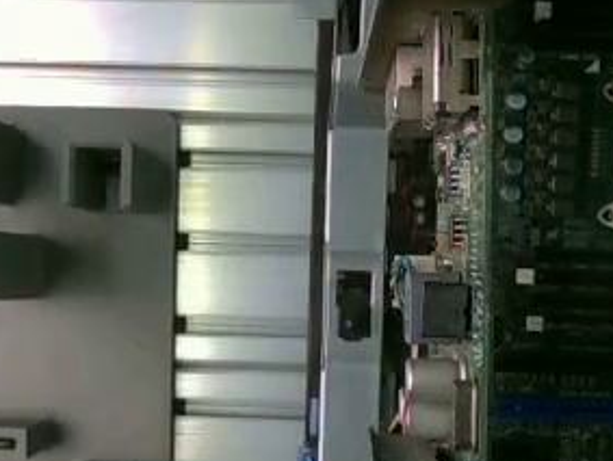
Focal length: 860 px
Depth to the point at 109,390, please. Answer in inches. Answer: 16.1 inches
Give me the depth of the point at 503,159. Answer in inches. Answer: 15.1 inches
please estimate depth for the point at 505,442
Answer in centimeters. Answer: 37.8 centimeters
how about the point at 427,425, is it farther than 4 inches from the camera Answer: yep
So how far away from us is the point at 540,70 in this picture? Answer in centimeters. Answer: 38.3 centimeters
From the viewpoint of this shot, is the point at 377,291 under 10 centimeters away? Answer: nope
